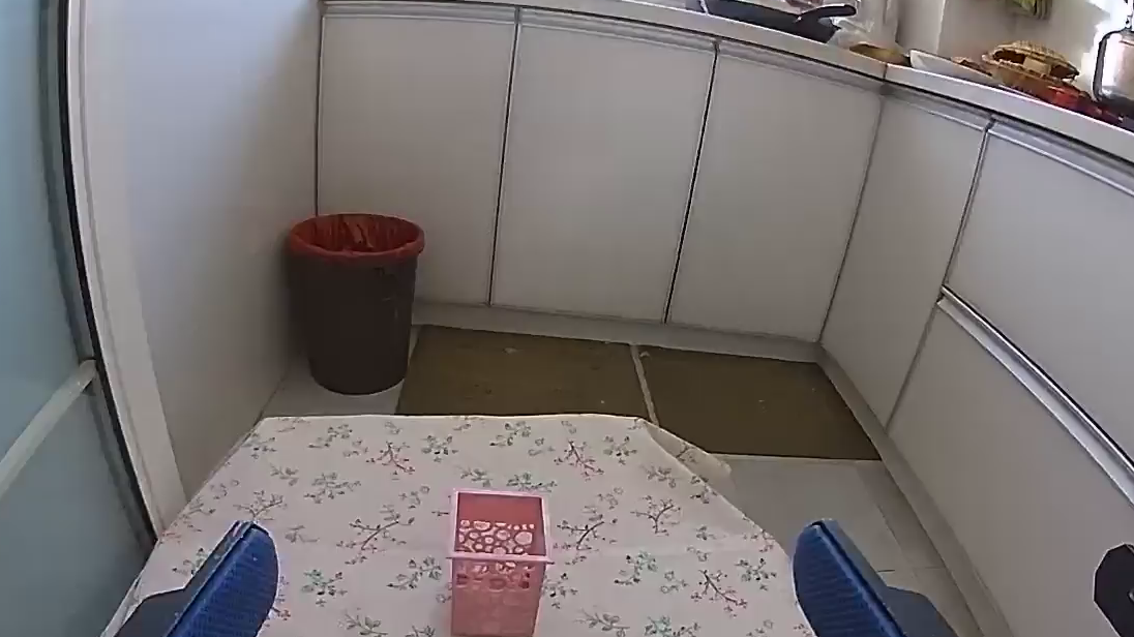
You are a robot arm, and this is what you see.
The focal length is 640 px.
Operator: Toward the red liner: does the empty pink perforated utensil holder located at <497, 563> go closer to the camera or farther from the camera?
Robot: Farther.
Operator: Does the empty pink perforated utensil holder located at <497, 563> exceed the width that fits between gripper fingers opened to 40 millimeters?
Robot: Yes.
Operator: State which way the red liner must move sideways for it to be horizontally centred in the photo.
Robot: Right.
